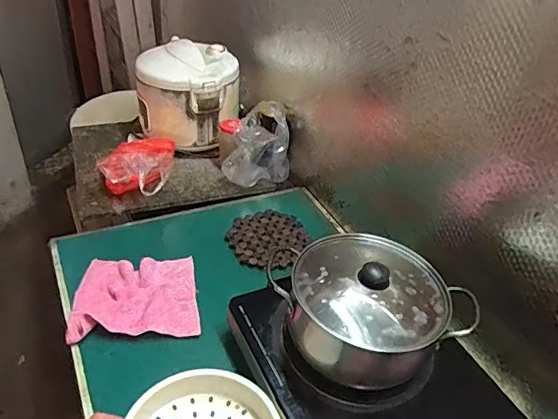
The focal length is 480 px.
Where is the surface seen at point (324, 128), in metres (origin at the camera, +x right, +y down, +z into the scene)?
(0.108, -0.194, 1.140)

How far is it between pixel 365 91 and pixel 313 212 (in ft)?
1.057

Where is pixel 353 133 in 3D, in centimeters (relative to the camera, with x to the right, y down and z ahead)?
(16.1, -16.3, 102.3)

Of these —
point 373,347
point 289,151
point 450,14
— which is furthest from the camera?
point 289,151

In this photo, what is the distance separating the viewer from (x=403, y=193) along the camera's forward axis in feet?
3.045

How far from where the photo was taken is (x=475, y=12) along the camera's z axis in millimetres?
667

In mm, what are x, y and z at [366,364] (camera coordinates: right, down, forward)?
(122, 216, 663)

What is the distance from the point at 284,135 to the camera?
1153 millimetres

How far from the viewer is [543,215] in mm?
646

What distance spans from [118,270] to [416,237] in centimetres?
56.9

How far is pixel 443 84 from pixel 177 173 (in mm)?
693

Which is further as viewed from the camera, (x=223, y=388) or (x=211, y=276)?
(x=211, y=276)

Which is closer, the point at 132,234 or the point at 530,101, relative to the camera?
the point at 530,101

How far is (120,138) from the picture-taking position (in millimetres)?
1368

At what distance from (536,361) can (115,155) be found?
928 mm

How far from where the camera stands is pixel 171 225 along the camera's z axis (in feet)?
3.469

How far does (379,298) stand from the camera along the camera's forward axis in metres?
0.647

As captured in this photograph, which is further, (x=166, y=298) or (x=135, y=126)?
(x=135, y=126)

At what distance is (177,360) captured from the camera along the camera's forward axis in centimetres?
81.4

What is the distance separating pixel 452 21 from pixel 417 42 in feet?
0.263

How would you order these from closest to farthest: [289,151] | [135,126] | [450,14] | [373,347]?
[373,347] < [450,14] < [289,151] < [135,126]

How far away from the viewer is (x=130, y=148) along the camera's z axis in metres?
1.142

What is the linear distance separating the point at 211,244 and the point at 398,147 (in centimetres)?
43.2
